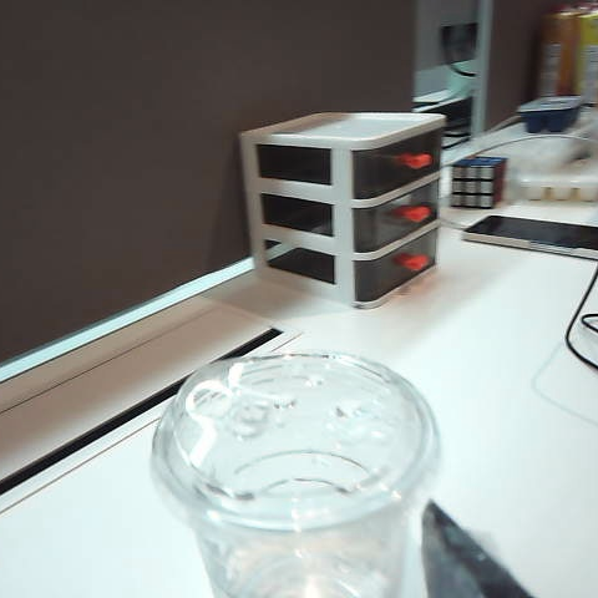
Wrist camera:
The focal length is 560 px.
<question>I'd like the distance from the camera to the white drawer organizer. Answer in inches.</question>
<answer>19.8in</answer>
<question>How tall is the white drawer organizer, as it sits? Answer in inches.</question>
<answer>6.1in</answer>
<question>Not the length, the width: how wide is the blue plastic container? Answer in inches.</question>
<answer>3.0in</answer>
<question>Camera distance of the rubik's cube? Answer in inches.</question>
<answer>29.7in</answer>
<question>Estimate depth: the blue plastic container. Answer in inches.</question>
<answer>30.5in</answer>
